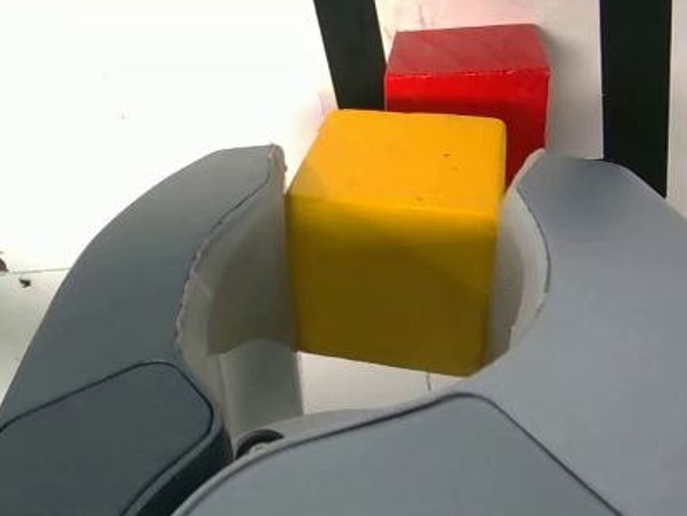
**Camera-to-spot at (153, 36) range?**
205 millimetres

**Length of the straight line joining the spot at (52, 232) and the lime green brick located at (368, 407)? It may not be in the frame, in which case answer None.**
None

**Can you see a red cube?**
yes

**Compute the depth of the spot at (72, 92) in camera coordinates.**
221 millimetres

